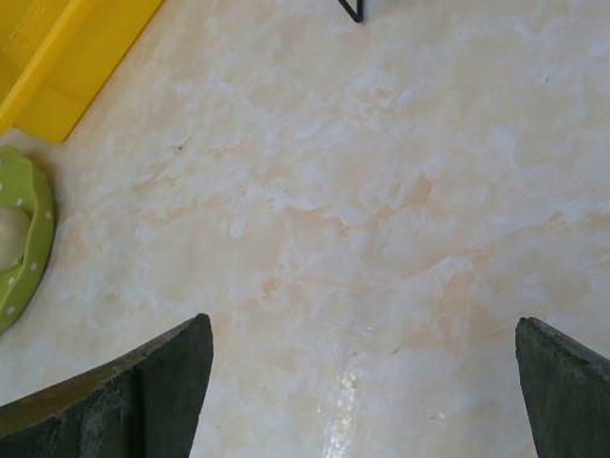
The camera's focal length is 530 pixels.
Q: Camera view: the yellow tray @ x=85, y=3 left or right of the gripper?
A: left
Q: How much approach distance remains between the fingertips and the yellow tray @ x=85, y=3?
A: 35 cm
